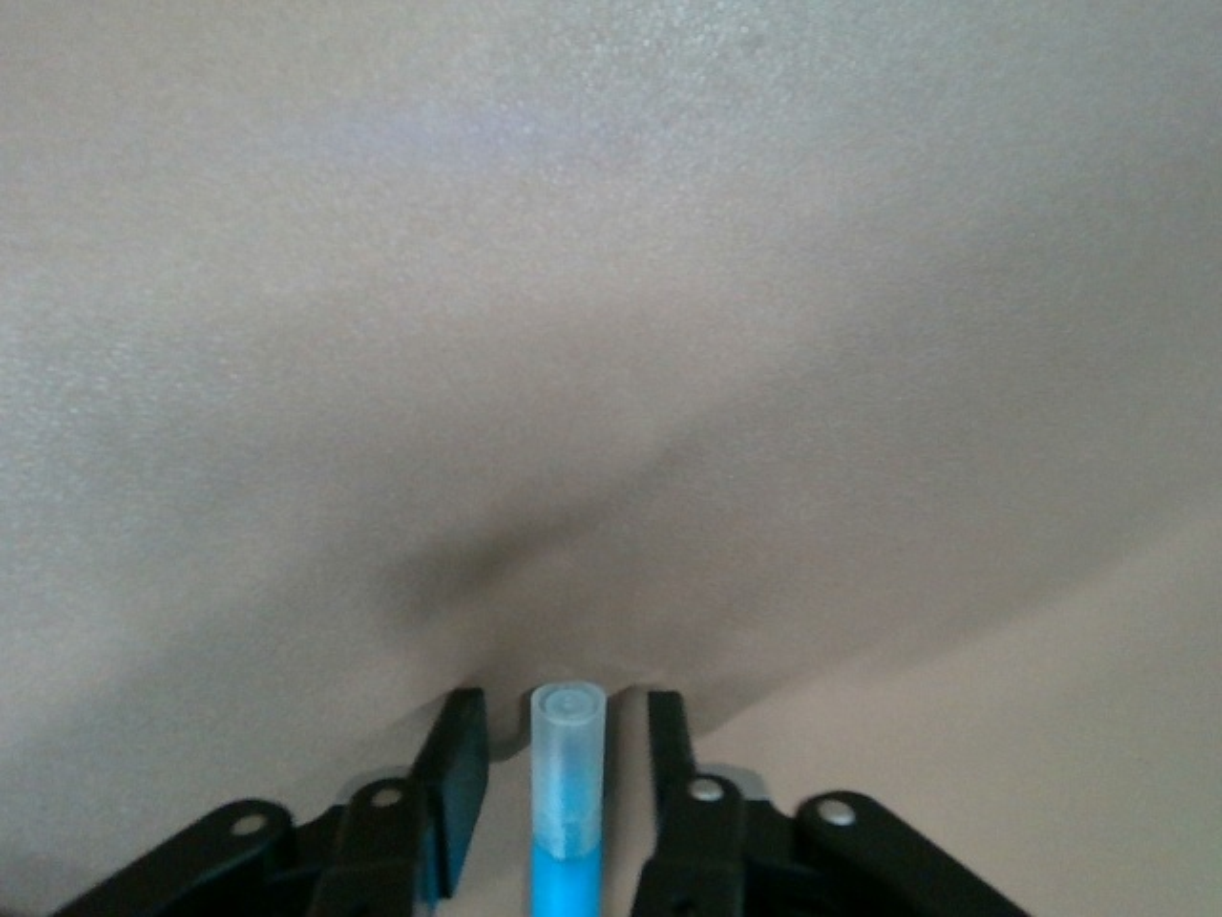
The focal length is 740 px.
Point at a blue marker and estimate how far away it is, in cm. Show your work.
Location: (569, 707)
Opposite edges: (533, 799), (600, 799)
Size in the image = 600 − 533 = 67 px
True size ≈ 1.4 cm
Depth = focal length × true size / size in the image = 740 × 1.4 / 67 = 15.5 cm
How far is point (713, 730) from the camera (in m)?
0.17
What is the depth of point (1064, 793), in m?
0.19
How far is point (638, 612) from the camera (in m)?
0.15
